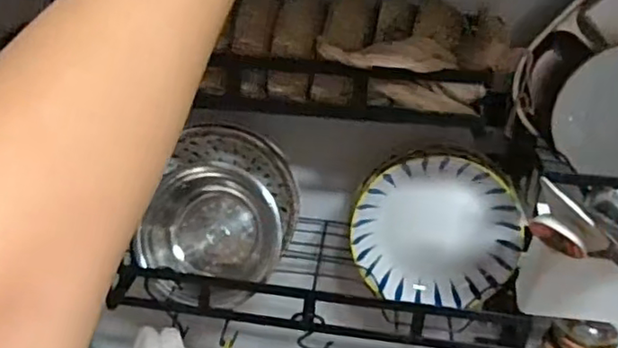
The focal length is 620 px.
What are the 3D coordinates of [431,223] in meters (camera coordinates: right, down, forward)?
(0.132, 0.054, 0.666)

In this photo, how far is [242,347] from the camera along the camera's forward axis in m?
0.866

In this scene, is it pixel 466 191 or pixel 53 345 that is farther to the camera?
pixel 466 191

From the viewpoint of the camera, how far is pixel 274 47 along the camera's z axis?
0.550m

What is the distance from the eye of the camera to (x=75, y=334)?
8.01 inches

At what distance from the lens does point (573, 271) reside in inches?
20.42

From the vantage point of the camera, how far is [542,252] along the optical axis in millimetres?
537

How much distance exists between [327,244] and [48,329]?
561 millimetres

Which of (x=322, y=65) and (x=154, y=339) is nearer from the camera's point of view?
(x=322, y=65)

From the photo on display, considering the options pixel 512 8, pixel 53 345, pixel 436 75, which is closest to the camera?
pixel 53 345

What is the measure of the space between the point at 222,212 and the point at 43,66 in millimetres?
506

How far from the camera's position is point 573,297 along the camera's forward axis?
0.532 meters

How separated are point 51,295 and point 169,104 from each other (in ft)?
0.281

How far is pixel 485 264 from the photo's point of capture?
662 mm

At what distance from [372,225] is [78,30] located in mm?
494

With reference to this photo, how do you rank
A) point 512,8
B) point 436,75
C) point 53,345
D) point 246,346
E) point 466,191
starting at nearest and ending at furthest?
point 53,345, point 436,75, point 512,8, point 466,191, point 246,346

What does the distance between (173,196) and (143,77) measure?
1.524ft

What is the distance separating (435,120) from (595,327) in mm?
296

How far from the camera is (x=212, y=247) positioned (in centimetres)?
68.6

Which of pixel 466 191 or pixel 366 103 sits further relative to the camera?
pixel 466 191

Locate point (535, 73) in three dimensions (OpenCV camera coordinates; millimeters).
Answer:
(232, -102, 633)

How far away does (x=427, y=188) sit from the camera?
2.153 ft

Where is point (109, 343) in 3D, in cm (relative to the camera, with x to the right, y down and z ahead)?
(-28.0, 23.7, 86.8)
